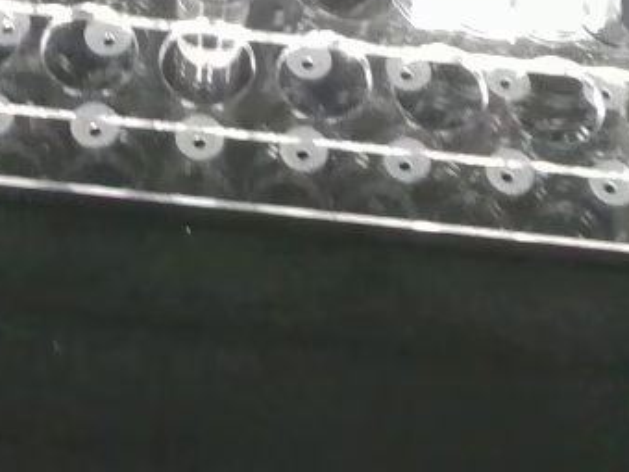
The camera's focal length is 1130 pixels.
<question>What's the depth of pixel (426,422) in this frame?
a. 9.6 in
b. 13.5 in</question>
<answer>a</answer>
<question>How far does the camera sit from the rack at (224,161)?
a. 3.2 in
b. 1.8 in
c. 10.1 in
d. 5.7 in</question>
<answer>c</answer>
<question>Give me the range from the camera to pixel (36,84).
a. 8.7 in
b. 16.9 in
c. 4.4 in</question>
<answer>a</answer>
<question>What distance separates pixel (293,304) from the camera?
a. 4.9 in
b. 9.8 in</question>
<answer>b</answer>
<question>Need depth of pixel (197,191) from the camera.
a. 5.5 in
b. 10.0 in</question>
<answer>b</answer>
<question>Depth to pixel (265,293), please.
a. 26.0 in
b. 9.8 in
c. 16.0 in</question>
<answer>b</answer>
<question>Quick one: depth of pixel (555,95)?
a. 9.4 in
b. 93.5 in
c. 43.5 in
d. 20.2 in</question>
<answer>a</answer>
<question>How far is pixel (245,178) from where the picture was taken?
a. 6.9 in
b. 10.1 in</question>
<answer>b</answer>
